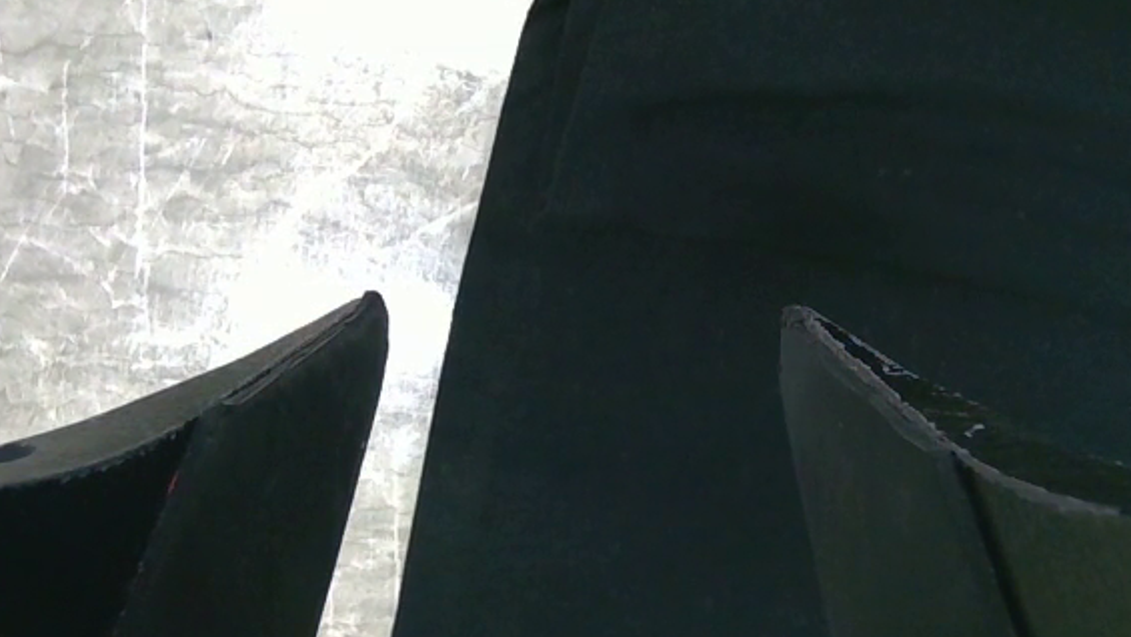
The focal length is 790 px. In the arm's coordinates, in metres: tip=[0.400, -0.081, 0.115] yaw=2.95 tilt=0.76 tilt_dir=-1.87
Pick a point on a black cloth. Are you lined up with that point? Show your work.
Black cloth: at (887, 67)
Going straight down, the gripper lands at: (565, 243)
Gap right in the picture ≈ 0.098 m
Gap up in the picture ≈ 0.056 m
Picture right, in the arm's axes = (cos(yaw), sin(yaw)) = (cos(2.95), sin(2.95)) = (-0.982, 0.190)
Picture up, in the arm's axes = (-sin(yaw), cos(yaw)) = (-0.190, -0.982)
Move = gap right × picture right + gap up × picture up = 0.098 × (-0.982, 0.190) + 0.056 × (-0.190, -0.982) = (-0.107, -0.036) m
Goal = tip + move = (0.400, -0.081) + (-0.107, -0.036) = (0.293, -0.117) m
Length of the move = √((-0.107)² + (-0.036)²) = 0.113 m
Lined up (within 0.02 m)? 0.113 ≥ 0.02, so no
